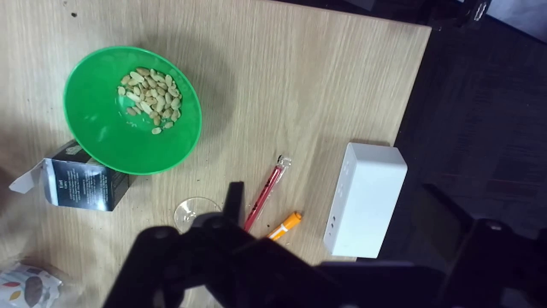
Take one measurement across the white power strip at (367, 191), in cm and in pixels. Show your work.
Physical size: about 18.2 cm
Edge pixels: (351, 256), (380, 146)
Size in the image = sqrt((380 - 351)^2 + (256 - 146)^2) = 114 px
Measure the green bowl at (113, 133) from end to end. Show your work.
Physical size: about 15.1 cm
Edge pixels: (89, 153), (175, 66)
Size in the image = sqrt((175 - 89)^2 + (153 - 66)^2) = 122 px
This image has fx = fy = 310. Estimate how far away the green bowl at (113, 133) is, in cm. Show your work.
Depth = focal length * physical size / size in the image = 310 * 15.1 / 122 = 38.4 cm
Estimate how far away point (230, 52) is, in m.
0.425
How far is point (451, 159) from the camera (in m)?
1.464
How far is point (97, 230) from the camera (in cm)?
51.8
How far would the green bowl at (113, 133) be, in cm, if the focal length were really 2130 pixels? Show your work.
Depth = focal length * physical size / size in the image = 2130 * 15.1 / 122 = 263.6 cm
